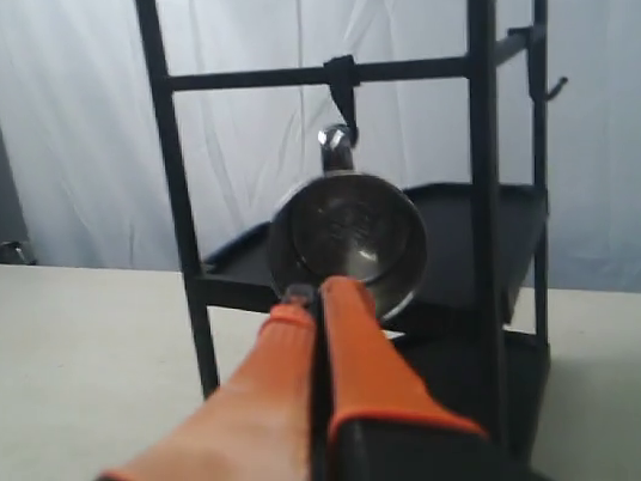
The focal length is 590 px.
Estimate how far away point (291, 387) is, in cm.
7.8
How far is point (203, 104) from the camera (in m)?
0.896
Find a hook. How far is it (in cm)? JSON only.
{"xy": [340, 87], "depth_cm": 32.4}
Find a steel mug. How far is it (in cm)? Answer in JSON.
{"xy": [350, 236], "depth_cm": 33.2}
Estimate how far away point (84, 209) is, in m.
1.051
